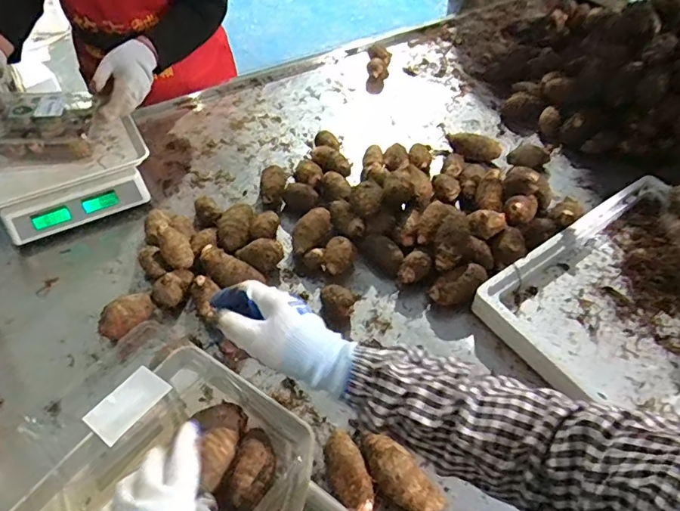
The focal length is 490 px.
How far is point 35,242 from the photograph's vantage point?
857mm

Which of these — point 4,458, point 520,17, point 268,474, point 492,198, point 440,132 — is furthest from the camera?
point 520,17

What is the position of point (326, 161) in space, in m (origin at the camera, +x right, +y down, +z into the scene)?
(-0.025, -0.181, 0.949)

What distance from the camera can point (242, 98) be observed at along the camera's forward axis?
116.9 cm

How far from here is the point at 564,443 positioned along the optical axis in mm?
361

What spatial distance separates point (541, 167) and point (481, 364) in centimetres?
53.2

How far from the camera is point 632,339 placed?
0.723m

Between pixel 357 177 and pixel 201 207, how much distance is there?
315mm

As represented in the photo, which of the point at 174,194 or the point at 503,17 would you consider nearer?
the point at 174,194

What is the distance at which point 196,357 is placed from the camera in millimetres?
563

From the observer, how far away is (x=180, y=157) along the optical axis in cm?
100.6

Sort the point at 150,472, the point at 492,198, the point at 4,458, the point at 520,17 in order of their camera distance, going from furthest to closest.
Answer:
the point at 520,17
the point at 492,198
the point at 4,458
the point at 150,472

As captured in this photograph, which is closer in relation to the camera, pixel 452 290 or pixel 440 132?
pixel 452 290

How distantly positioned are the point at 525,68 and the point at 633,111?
17.62 inches

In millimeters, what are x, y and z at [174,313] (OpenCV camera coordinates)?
(-257, 90, 768)

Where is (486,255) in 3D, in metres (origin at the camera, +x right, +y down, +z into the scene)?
(0.241, 0.001, 0.812)

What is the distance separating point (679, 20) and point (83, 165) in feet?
3.784

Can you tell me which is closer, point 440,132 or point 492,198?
point 492,198

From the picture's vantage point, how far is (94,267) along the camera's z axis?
2.700ft

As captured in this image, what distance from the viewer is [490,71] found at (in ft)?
4.402

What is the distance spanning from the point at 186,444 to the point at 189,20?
94.5 cm

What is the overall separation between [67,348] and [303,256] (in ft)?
1.240

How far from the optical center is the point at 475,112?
117.4 cm
